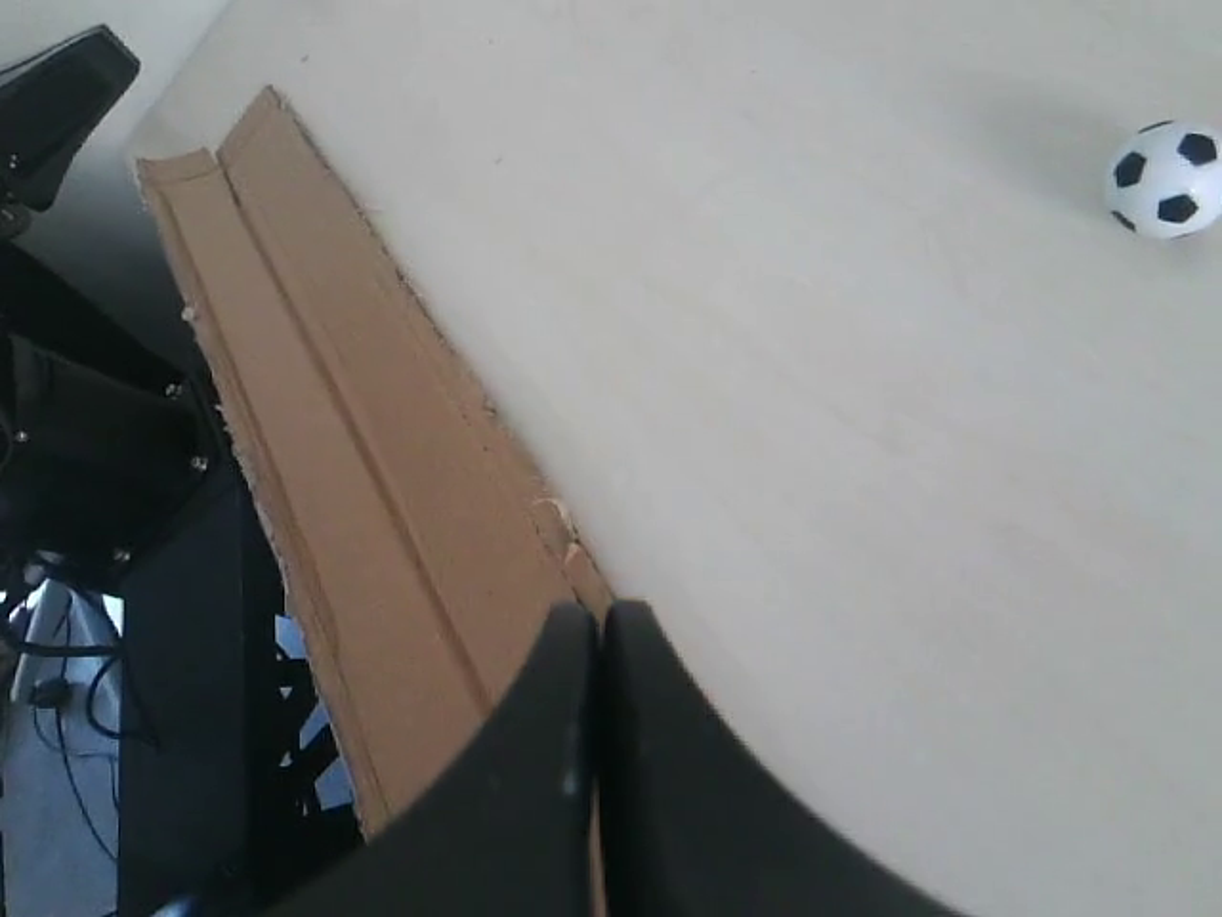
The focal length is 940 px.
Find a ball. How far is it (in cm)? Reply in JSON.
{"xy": [1163, 182], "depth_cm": 28.3}
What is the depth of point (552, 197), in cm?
49.8
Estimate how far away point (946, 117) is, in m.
0.377
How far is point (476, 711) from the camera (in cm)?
38.5
